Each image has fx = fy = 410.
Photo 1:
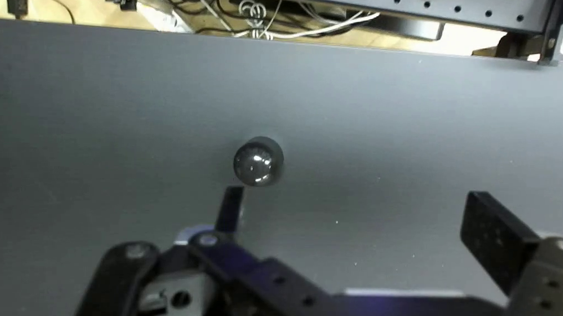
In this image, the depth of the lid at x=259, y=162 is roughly 44.8 cm.
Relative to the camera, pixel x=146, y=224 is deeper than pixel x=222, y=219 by 41.3 cm.
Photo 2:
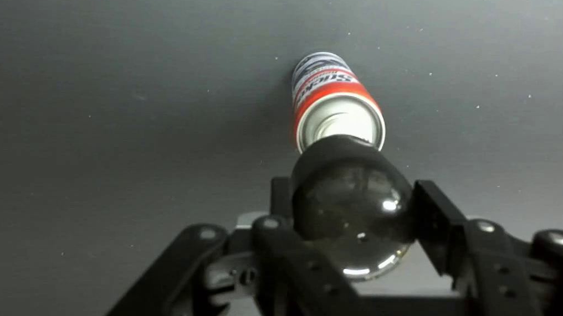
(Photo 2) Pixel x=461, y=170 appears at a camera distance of 40.0 cm.
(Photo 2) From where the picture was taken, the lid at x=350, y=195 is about 15.2 cm away.
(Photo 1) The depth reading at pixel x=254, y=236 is 52.2 cm.
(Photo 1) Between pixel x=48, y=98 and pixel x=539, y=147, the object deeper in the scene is pixel x=48, y=98.
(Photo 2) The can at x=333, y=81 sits 24.7 cm from the camera.
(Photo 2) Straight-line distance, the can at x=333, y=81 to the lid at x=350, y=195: 11.3 cm.
